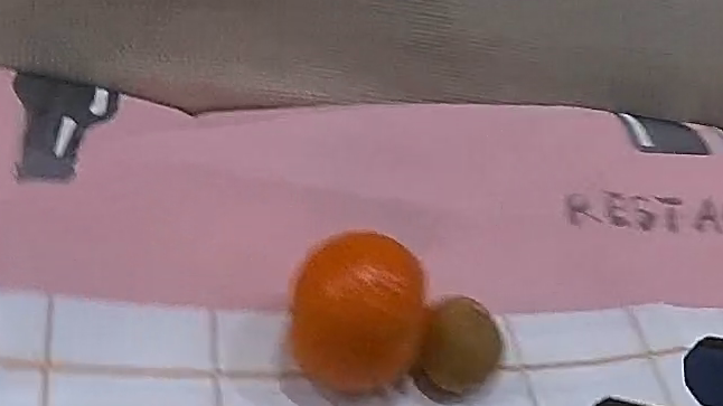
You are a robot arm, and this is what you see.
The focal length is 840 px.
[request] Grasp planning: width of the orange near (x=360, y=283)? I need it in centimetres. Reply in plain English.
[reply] Approximately 4 centimetres.
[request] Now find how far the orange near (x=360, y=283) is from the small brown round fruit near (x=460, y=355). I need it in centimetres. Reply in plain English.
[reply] About 4 centimetres, straight-line.
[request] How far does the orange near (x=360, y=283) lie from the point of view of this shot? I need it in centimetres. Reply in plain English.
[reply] 22 centimetres, roughly.
